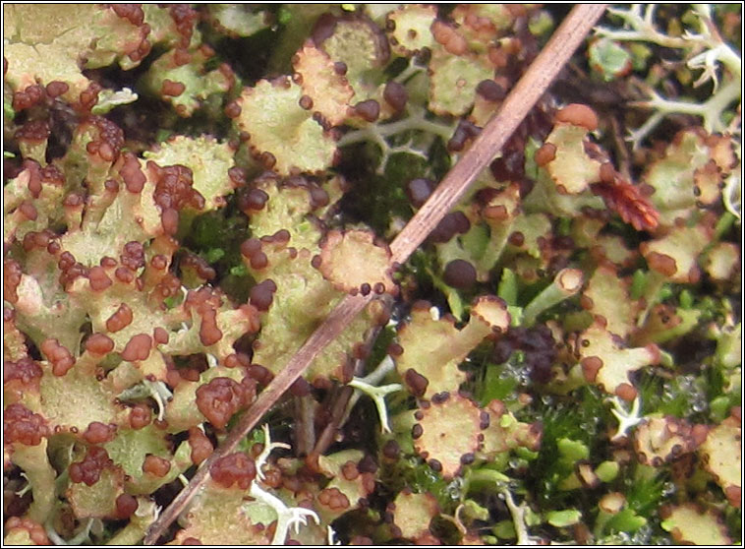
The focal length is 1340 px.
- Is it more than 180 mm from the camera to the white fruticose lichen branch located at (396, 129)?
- No
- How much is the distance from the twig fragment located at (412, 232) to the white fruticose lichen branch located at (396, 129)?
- 8 mm
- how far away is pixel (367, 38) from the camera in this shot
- 80 mm
